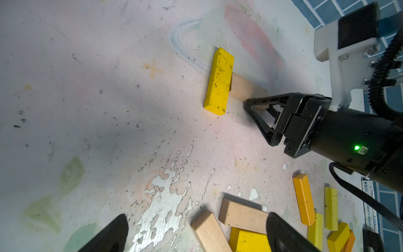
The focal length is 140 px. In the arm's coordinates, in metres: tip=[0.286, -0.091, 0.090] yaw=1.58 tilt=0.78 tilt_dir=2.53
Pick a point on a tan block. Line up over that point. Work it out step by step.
Tan block: pixel (241, 88)
Where the gripper would land: (162, 190)
Error right in the picture ≈ 0.113 m
Error up in the picture ≈ 0.134 m
Picture right, in the arm's axes = (cos(yaw), sin(yaw)) = (cos(1.58), sin(1.58)) = (-0.009, 1.000)
Picture up, in the arm's axes = (-sin(yaw), cos(yaw)) = (-1.000, -0.009)
Move = error right * picture right + error up * picture up = 0.113 * (-0.009, 1.000) + 0.134 * (-1.000, -0.009) = (-0.135, 0.112) m
Goal = tip + move = (0.286, -0.091) + (-0.135, 0.112) = (0.151, 0.021) m
Length of the move = sqrt((-0.135)^2 + 0.112^2) = 0.175 m
Lined up to begin with (within 0.02 m)? 0.175 >= 0.02, so no
